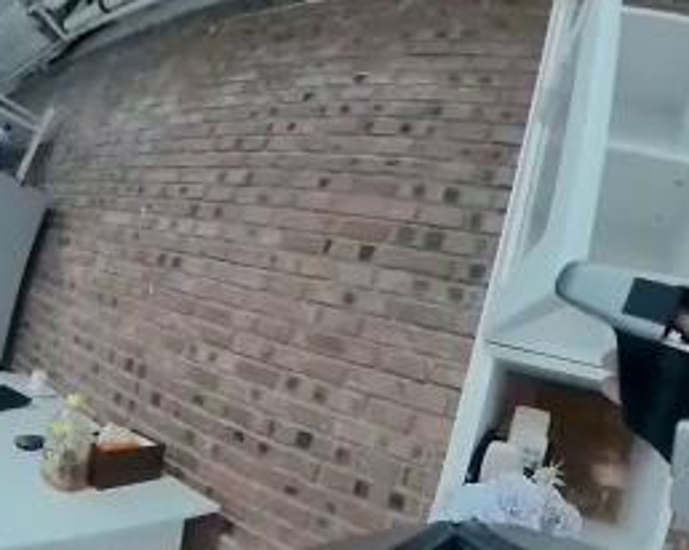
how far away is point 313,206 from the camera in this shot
About 1101 millimeters.
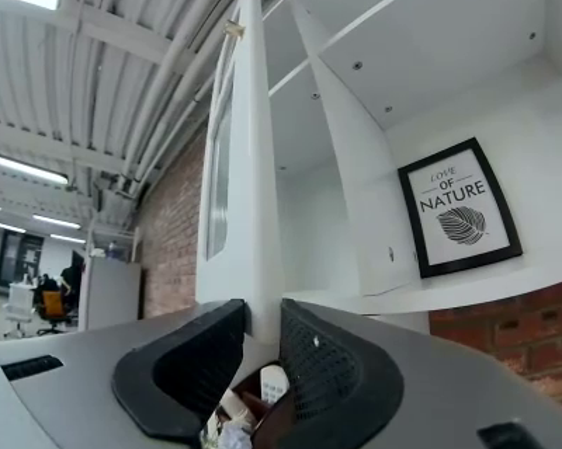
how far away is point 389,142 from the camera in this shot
About 388 millimeters.
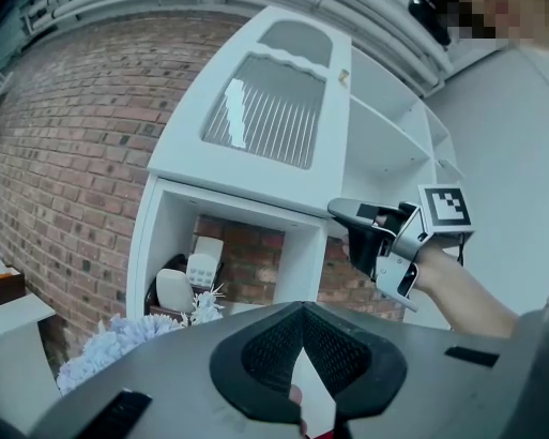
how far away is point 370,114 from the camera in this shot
About 339 millimeters.
